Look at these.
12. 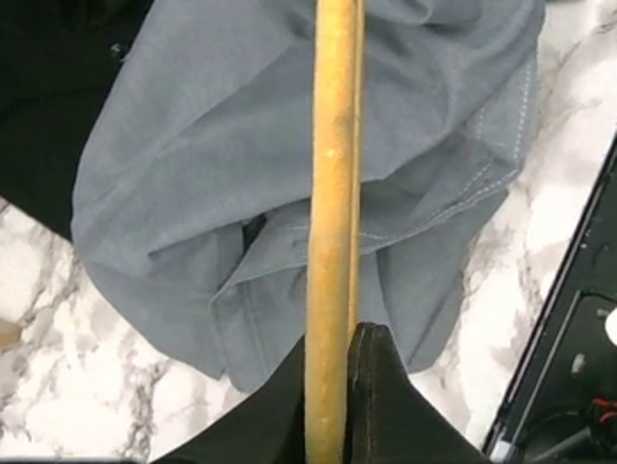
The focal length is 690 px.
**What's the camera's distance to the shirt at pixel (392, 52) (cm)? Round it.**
31 cm.

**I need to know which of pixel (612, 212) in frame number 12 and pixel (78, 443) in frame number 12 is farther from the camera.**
Pixel (78, 443) in frame number 12.

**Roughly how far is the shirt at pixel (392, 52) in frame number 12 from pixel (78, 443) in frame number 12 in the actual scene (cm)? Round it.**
37 cm.

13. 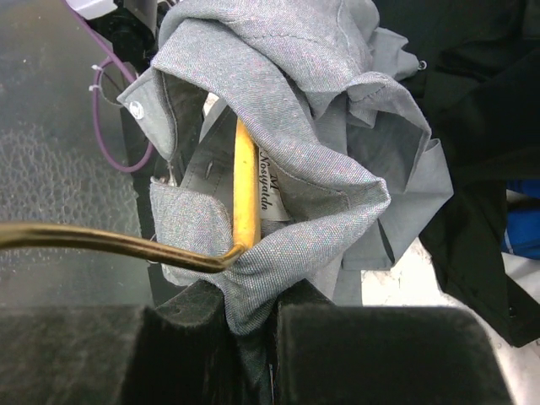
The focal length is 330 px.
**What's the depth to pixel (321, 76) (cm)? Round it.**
11 cm.

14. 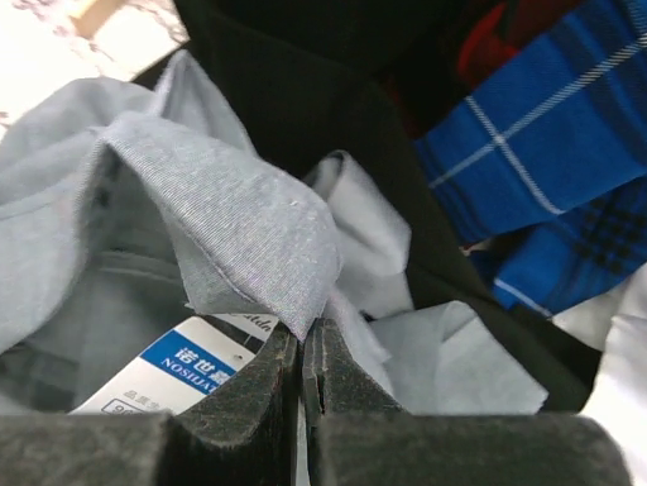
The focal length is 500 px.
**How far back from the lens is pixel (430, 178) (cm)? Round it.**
27 cm.

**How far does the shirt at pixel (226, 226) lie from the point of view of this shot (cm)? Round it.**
12 cm.

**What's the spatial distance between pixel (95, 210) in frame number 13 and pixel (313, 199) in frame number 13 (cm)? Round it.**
47 cm.

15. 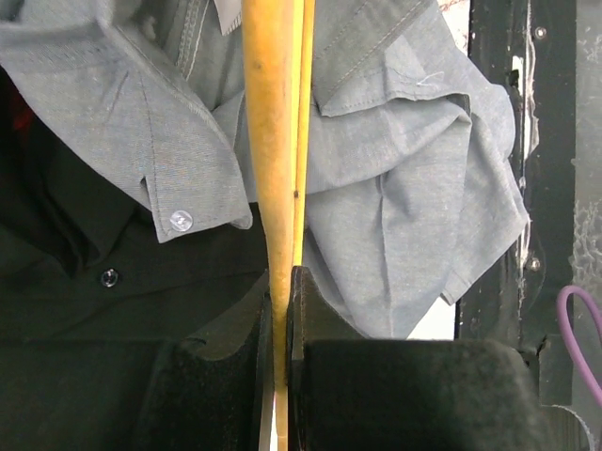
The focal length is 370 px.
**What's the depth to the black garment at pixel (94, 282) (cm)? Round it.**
26 cm.

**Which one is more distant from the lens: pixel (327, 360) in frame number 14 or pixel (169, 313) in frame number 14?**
Pixel (169, 313) in frame number 14.

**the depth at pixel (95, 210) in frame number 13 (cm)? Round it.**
49 cm.

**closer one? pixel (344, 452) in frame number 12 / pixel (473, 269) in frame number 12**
Pixel (344, 452) in frame number 12.

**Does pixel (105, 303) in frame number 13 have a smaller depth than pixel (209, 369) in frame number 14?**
No.

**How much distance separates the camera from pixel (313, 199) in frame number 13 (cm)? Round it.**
10 cm.

